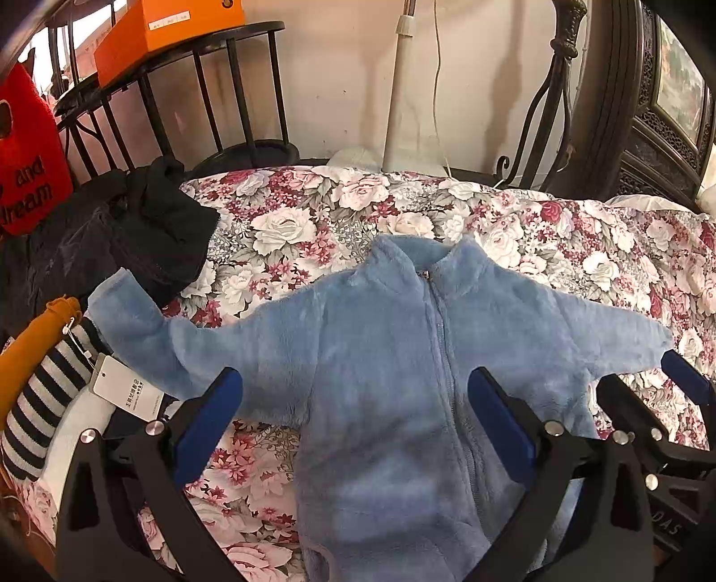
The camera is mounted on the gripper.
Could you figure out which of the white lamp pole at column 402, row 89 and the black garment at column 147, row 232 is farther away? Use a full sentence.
Depth comparison of the white lamp pole at column 402, row 89 and the black garment at column 147, row 232: the farther is the white lamp pole.

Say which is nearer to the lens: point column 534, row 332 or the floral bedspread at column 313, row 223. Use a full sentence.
In this photo, of point column 534, row 332 and the floral bedspread at column 313, row 223, the one closer to the camera is point column 534, row 332.

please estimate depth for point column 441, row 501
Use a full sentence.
The distance from the camera to point column 441, row 501 comes out to 196 millimeters.

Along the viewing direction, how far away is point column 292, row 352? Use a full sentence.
Measured from the camera, point column 292, row 352 is 292 millimeters away.

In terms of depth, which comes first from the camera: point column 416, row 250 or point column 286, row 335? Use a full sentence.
Comparing how far point column 416, row 250 and point column 286, row 335 are from the camera, the nearer is point column 286, row 335.

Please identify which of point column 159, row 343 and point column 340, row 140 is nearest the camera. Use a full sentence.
Looking at point column 159, row 343 and point column 340, row 140, the camera sits closer to point column 159, row 343.

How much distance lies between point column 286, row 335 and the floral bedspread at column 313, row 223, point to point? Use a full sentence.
As the crow flies, point column 286, row 335 to the floral bedspread at column 313, row 223 is 191 millimeters.

